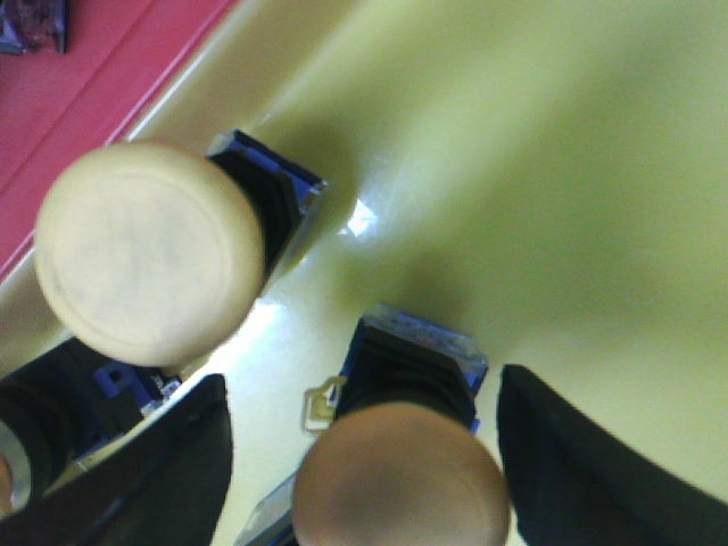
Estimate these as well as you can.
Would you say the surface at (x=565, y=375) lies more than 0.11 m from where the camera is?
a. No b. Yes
b.

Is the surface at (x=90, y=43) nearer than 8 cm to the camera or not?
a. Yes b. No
b.

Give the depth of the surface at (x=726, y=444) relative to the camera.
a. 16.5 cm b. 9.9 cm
a.

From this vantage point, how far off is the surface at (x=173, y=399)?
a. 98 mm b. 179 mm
b.

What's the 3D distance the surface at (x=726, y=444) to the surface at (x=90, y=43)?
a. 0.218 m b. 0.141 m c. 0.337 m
a.

